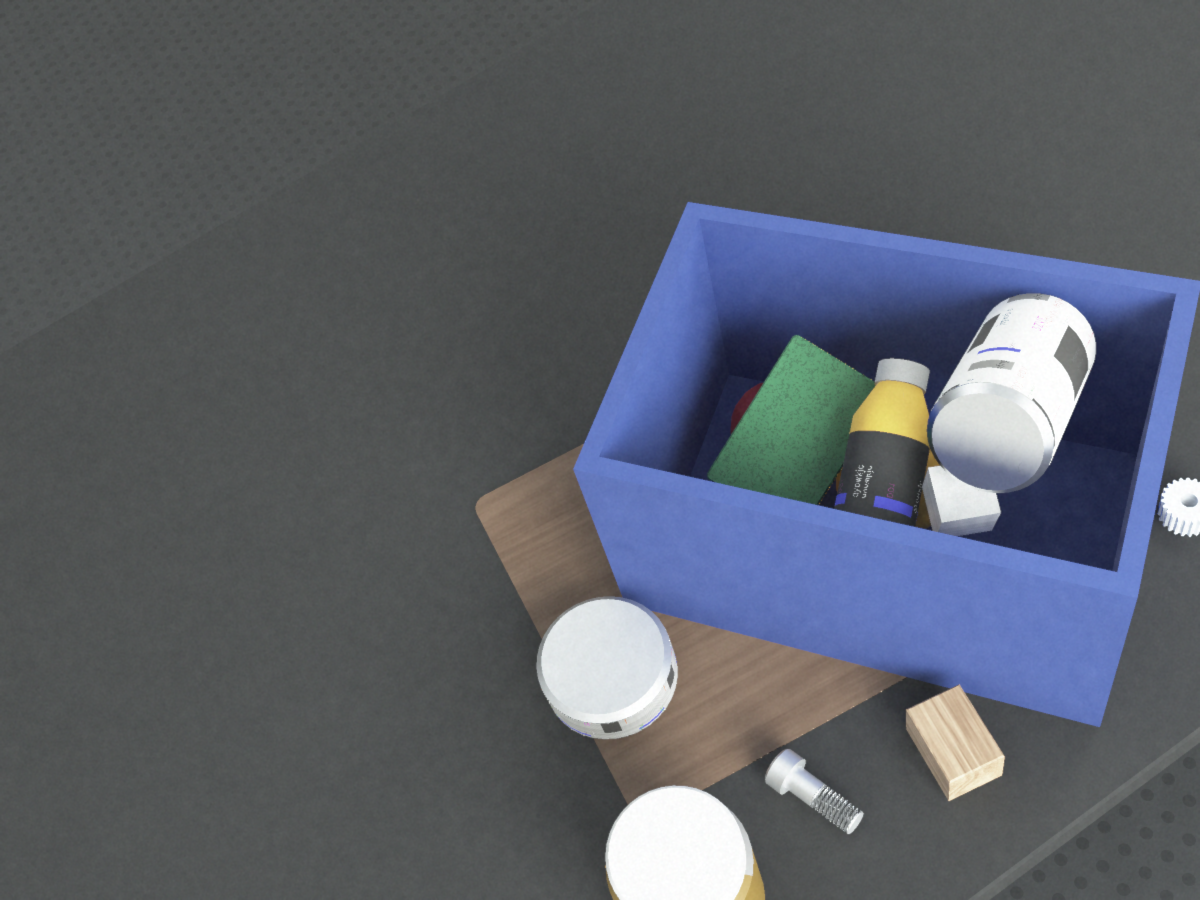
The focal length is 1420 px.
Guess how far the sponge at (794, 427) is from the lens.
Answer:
34.0 inches.
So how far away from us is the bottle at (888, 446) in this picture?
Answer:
31.8 inches.
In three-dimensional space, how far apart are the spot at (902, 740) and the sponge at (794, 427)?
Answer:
7.8 inches.
